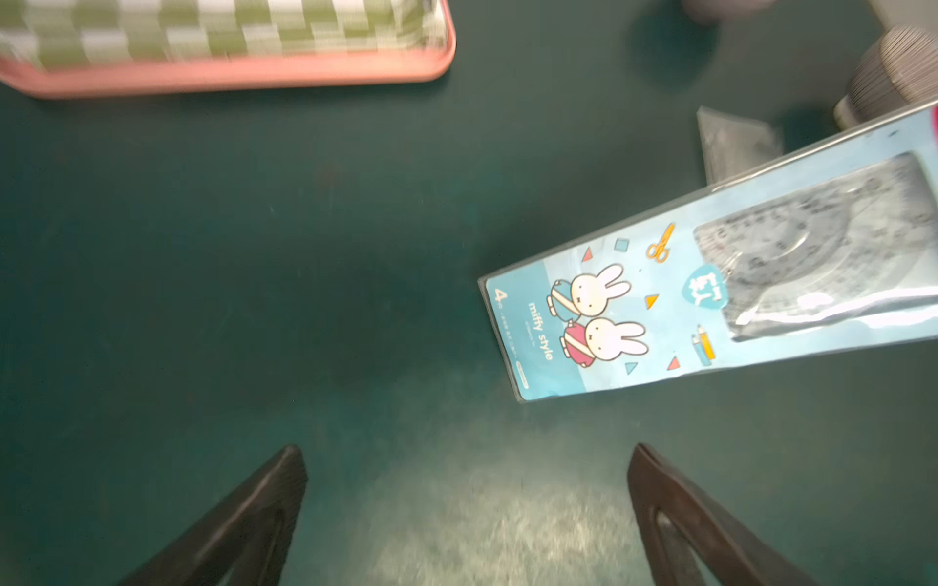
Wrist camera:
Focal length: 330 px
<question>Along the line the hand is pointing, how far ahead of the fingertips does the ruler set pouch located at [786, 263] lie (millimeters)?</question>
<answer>65 mm</answer>
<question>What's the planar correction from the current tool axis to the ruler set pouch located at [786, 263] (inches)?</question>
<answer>5.4 in right / 1.3 in up</answer>
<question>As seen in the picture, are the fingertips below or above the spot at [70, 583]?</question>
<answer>above</answer>
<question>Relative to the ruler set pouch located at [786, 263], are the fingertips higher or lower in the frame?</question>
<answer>lower</answer>
